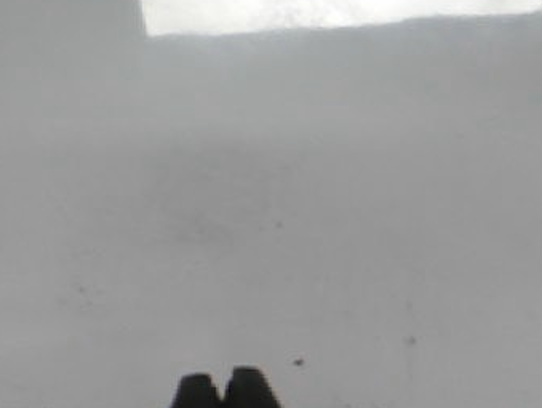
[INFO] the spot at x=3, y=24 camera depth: 18.3 cm
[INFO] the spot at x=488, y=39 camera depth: 18.5 cm
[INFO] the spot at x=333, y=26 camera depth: 18.5 cm
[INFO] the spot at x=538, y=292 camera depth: 18.2 cm
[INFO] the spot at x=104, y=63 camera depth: 18.2 cm
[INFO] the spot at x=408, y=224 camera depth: 18.3 cm
